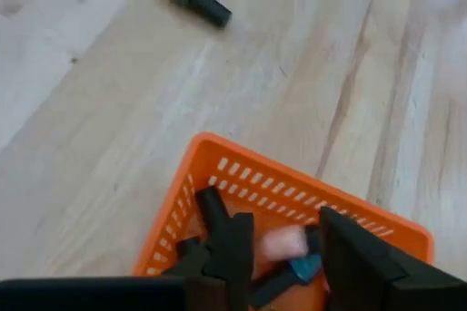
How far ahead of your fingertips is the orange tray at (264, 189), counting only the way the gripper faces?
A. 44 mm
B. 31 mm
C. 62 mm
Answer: C
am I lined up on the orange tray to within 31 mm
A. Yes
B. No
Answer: A
